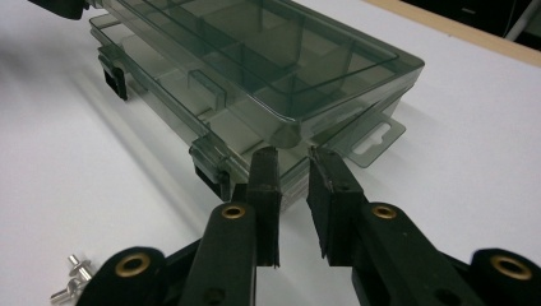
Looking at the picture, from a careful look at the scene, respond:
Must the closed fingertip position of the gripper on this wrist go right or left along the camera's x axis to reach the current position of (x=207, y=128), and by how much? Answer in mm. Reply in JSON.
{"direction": "left", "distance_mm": 35}

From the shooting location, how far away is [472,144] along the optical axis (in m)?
0.19

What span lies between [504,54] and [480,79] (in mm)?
127

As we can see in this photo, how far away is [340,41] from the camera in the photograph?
20.1 cm

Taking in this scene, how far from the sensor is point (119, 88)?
19.6cm

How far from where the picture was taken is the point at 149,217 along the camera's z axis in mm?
147

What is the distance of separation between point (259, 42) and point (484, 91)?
0.19 m

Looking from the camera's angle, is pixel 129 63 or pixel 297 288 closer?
pixel 297 288

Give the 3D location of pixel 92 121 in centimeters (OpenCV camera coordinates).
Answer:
(-12.3, -2.1, 19.1)

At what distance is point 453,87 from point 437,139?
74 millimetres

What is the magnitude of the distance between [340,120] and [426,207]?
8.4 cm

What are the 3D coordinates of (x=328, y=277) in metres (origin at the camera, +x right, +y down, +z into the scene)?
(0.028, 0.059, 0.131)

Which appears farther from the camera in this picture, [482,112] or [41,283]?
[482,112]

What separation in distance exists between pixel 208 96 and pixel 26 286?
0.12 meters

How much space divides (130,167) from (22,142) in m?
0.08

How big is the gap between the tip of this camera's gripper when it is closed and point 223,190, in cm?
3.7

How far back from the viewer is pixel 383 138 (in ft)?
0.45

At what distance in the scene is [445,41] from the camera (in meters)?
0.29

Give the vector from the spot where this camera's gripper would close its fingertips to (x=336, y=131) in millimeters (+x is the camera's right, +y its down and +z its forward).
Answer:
(21, -16, 14)

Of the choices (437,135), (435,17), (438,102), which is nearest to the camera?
(437,135)

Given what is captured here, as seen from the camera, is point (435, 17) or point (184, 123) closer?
point (184, 123)

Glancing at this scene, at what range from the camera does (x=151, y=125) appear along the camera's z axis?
191 millimetres

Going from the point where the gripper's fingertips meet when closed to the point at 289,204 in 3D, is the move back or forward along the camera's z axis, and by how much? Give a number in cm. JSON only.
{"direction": "forward", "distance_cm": 3.4}

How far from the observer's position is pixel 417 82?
23.8 cm

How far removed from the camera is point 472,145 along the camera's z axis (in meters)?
0.19

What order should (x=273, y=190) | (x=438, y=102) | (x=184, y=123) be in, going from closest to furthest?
1. (x=273, y=190)
2. (x=184, y=123)
3. (x=438, y=102)

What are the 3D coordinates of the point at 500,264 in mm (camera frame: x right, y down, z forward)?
(47, 23, 56)
